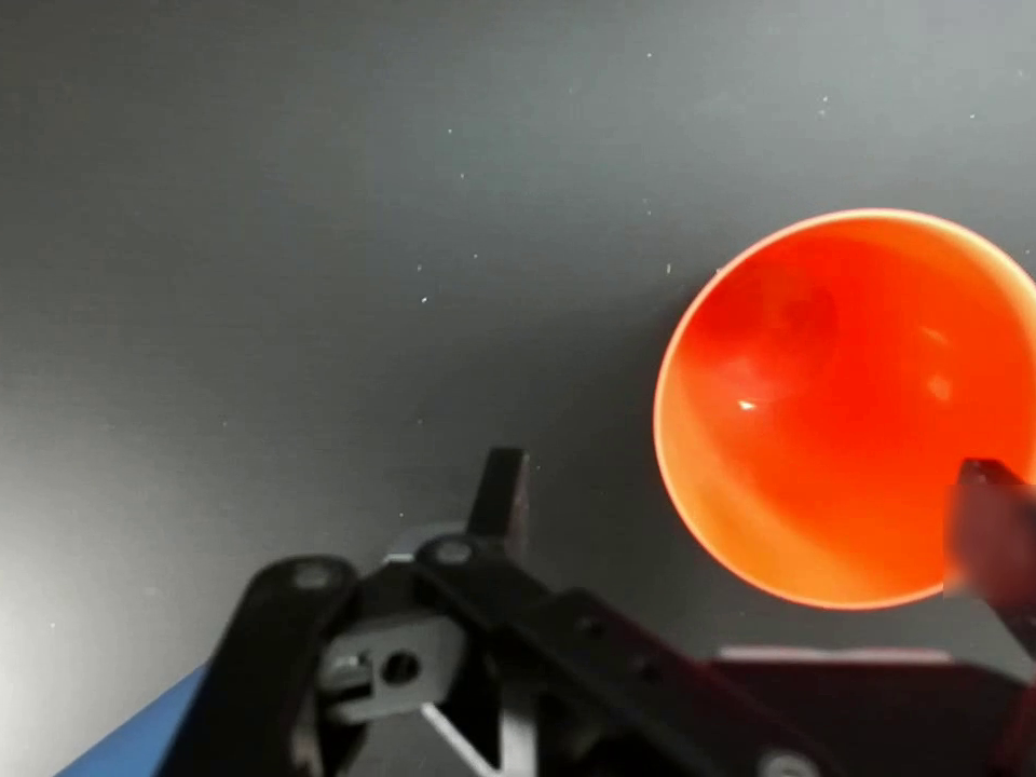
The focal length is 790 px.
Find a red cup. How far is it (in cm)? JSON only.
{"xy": [866, 363], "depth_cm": 28.7}
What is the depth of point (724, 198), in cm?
31.0
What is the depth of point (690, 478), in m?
0.20
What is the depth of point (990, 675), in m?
0.10
